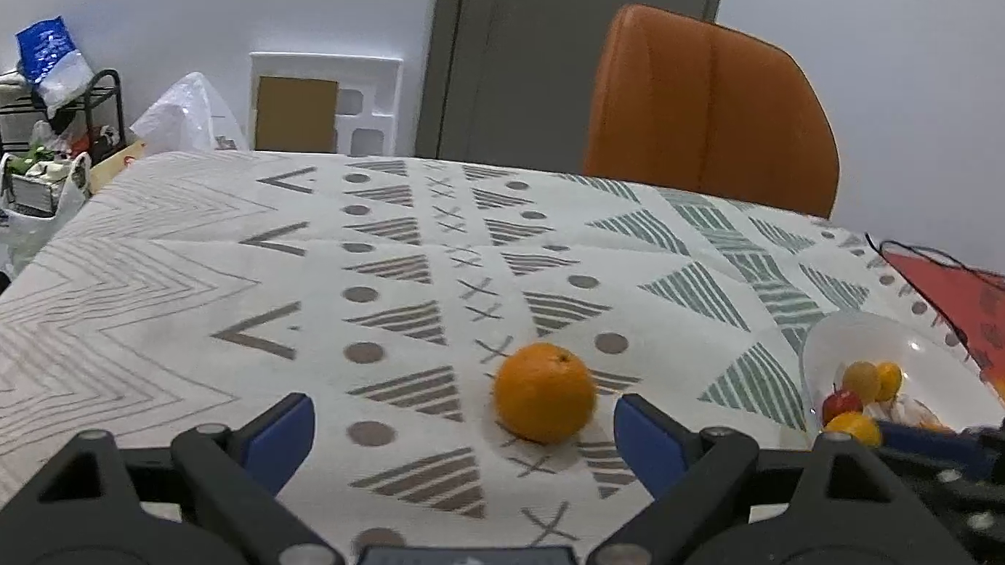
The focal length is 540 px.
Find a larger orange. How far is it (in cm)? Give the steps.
Position in the image: (546, 393)
Endpoints: (495, 375), (593, 413)
Size in the image = √((593 - 495)² + (413 - 375)²) = 105 px
True size ≈ 4.4 cm
Depth = focal length × true size / size in the image = 540 × 4.4 / 105 = 22.6 cm
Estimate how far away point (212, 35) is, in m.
1.385
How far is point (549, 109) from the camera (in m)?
1.639
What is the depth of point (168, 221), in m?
0.312
